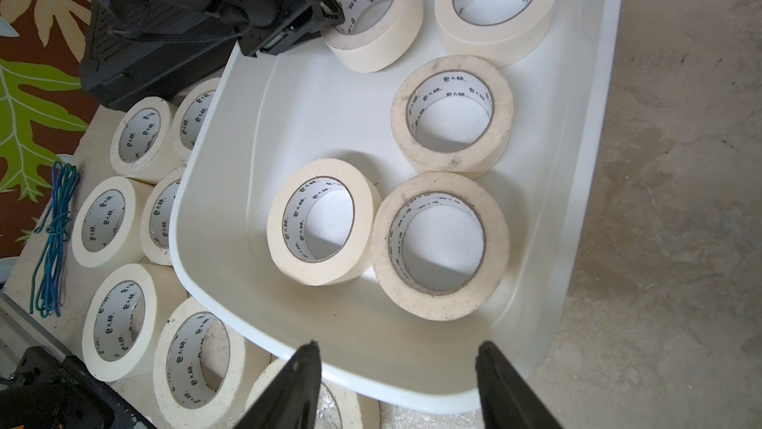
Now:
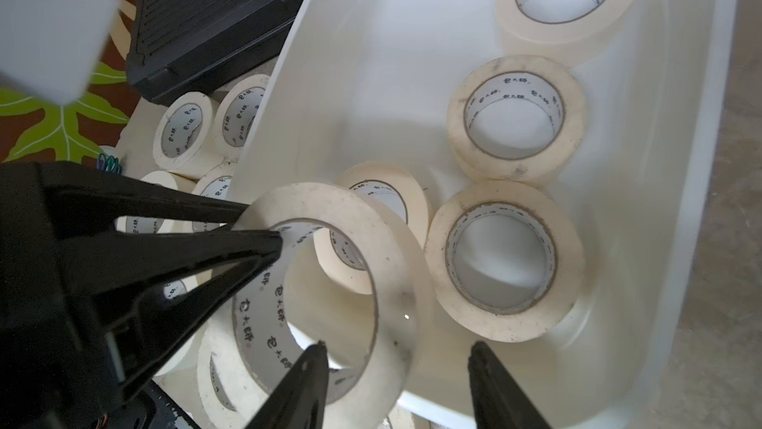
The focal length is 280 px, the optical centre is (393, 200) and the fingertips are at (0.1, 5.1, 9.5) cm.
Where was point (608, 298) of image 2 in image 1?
[529, 274]
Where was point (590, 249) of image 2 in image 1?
[517, 231]
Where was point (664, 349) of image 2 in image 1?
[558, 310]
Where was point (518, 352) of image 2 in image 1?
[451, 329]
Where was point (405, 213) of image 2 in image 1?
[353, 206]
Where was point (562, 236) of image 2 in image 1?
[490, 220]
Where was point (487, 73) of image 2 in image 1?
[427, 72]
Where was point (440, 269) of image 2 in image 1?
[383, 257]
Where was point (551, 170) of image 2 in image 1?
[481, 160]
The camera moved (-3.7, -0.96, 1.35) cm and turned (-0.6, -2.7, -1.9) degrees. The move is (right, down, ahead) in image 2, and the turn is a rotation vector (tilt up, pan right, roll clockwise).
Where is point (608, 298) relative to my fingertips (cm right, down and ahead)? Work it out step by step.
Match in image 1: (529, 274)
Lens distortion: small
Without the rotation = (529, 274) rotated by (0.6, 2.7, 1.9) degrees = (543, 277)
Disparity in x = 543 - 608 = -65 px
Pixels from centre = 543 - 393 = 150 px
Depth = (focal length * move right - pixels from centre * move ahead) / disparity = (280 * (-3.7) - 150 * 1.35) / (-65) = (-1036 - 202.5) / (-65) = -1238.5 / (-65) = 19.1 cm
Right of the camera ~ 14.7 cm
Down from the camera ~ 6.3 cm
From the fingertips = (right, down, depth) - fingertips = (14.7, 6.3, 19.1) - (0.1, 5.1, 9.5) = (14.6, 1.2, 9.6) cm
Is that point where the fingertips would close? no
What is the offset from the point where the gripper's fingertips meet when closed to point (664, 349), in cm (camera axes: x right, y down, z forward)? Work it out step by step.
Match in image 1: (558, 310)
Lens distortion: small
Without the rotation = (558, 310) rotated by (0.6, 2.7, 1.9) degrees = (572, 316)
Disparity in x = 572 - 664 = -92 px
Pixels from centre = 572 - 393 = 179 px
Depth = (focal length * move right - pixels from centre * move ahead) / disparity = (280 * (-3.7) - 179 * 1.35) / (-92) = (-1036 - 241.65) / (-92) = -1277.65 / (-92) = 13.9 cm
Right of the camera ~ 13.5 cm
Down from the camera ~ 6.9 cm
From the fingertips = (right, down, depth) - fingertips = (13.5, 6.9, 13.9) - (0.1, 5.1, 9.5) = (13.4, 1.8, 4.4) cm
Is that point where the fingertips would close? no
